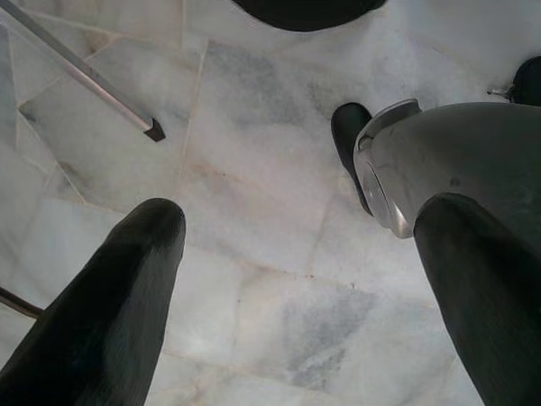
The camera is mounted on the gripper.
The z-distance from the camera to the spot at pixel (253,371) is 718 mm.
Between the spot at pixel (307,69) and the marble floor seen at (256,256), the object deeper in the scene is the marble floor seen at (256,256).
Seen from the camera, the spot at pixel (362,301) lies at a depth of 645 mm.
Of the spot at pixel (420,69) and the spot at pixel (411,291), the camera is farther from the spot at pixel (411,291).
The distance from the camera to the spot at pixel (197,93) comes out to 591 mm.
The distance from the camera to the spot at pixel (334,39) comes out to 544 mm.
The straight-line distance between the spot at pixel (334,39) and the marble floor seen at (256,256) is 383 mm.
